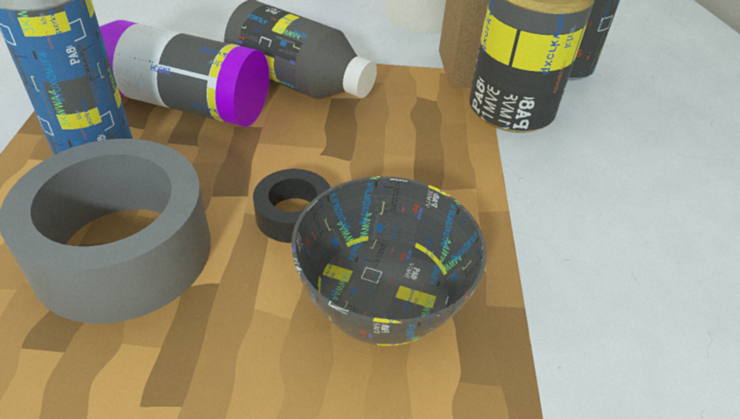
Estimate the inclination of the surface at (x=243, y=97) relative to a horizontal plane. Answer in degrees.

Approximately 90 degrees.

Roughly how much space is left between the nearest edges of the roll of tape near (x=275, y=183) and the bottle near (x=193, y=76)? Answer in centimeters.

Approximately 7 centimeters.

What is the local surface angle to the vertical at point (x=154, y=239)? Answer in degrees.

Approximately 90 degrees.

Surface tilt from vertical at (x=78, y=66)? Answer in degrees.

Approximately 0 degrees.

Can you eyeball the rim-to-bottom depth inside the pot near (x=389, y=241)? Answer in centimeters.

Approximately 4 centimeters.

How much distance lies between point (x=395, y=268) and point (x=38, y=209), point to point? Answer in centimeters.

Approximately 21 centimeters.

